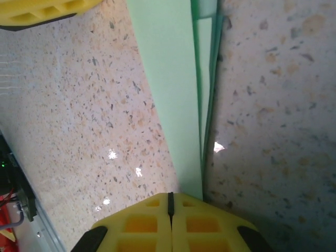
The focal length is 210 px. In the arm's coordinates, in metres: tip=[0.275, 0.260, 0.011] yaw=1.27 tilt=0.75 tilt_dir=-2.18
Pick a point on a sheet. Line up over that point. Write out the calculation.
Sheet: pixel (168, 89)
Spot straight below the gripper: (178, 200)
Error right in the image ≈ 0.001 m
Error up in the image ≈ 0.052 m
Image right, in the arm's axes = (cos(yaw), sin(yaw)) = (cos(1.27), sin(1.27)) = (0.296, 0.955)
Image up, in the arm's axes = (-sin(yaw), cos(yaw)) = (-0.955, 0.296)
Move = error right · image right + error up · image up = 0.001 · (0.296, 0.955) + 0.052 · (-0.955, 0.296) = (-0.049, 0.016) m
Goal = tip + move = (0.275, 0.260) + (-0.049, 0.016) = (0.226, 0.276) m
Distance to move = √((-0.049)² + 0.016²) = 0.052 m
Lined up before moving (within 0.02 m)? 0.052 ≥ 0.02, so no
